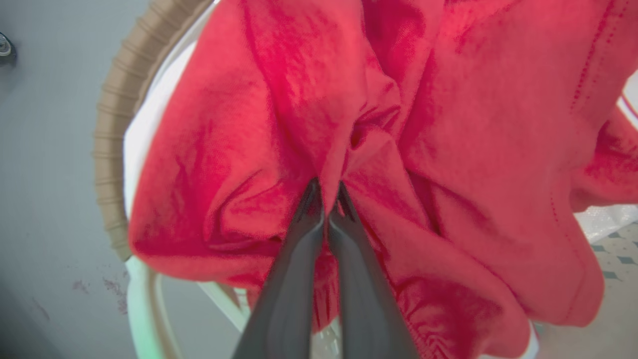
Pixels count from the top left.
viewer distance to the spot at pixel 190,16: 9.1 cm
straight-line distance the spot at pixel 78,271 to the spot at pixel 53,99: 20.0 cm
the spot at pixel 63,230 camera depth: 26.5 cm
